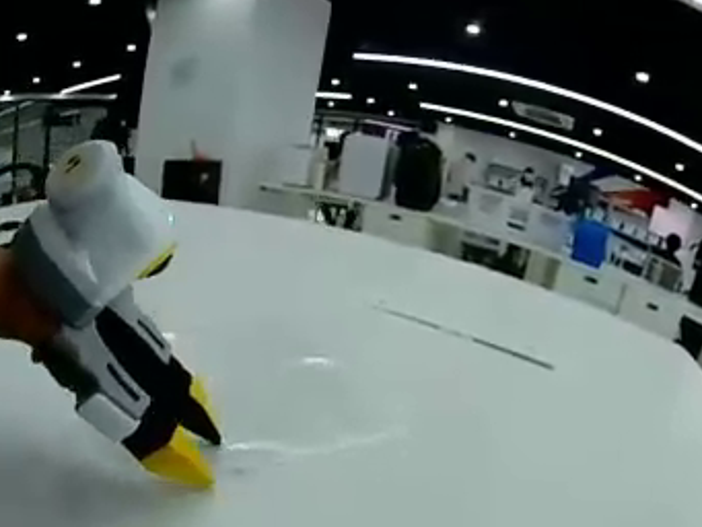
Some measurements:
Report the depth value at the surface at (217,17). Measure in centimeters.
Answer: Maybe 267.1 centimeters.
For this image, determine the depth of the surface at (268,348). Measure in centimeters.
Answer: The camera is 45.1 centimeters from the surface at (268,348).
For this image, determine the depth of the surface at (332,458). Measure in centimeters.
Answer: 29.3 centimeters.
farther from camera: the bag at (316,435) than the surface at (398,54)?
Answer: no
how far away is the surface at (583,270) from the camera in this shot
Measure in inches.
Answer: Depth: 91.2 inches.
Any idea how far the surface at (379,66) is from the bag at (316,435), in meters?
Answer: Somewhere around 6.276 meters.
